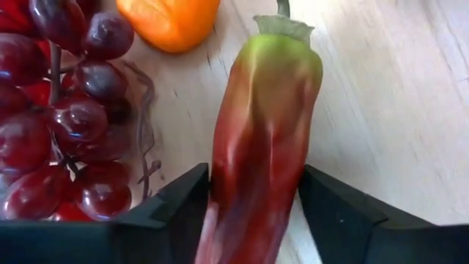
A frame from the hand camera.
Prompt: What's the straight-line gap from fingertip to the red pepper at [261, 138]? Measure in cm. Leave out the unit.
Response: 3.2

